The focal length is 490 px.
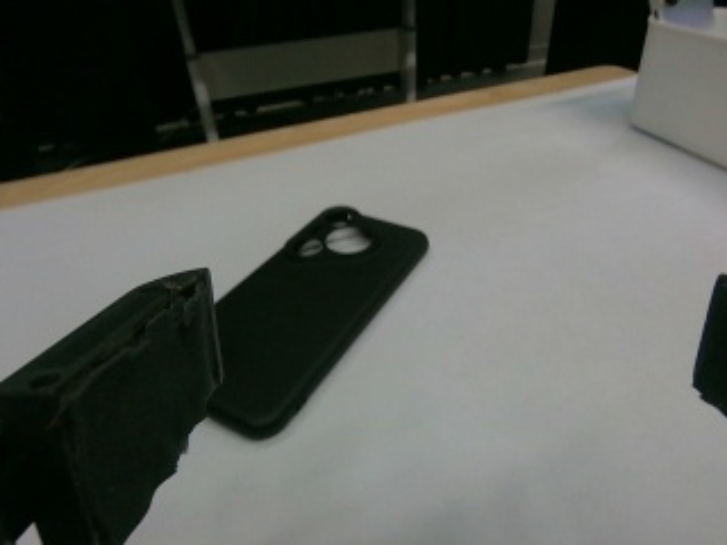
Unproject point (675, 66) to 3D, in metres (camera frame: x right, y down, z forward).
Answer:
(0.259, -0.171, 0.384)

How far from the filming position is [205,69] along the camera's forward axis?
1.601 m

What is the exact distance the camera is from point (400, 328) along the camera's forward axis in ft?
0.845

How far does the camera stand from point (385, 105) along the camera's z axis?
218.5 cm

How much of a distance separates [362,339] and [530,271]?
0.112m

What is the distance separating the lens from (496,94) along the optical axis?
58.7 cm

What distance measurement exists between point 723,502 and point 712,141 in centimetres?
31.9

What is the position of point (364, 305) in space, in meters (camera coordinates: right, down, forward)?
(0.001, 0.017, 0.260)

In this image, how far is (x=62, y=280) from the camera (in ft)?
1.000

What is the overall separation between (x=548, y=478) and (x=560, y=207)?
21.2cm

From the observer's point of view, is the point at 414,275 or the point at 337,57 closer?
the point at 414,275

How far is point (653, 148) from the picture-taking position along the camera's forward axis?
0.413 meters

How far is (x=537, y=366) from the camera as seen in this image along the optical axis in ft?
0.756

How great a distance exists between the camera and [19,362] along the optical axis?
255 mm

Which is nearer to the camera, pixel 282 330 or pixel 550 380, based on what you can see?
pixel 550 380

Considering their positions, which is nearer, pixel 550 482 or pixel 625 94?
pixel 550 482

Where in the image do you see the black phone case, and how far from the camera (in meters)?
[310, 312], 0.257 meters

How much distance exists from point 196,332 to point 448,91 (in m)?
2.496
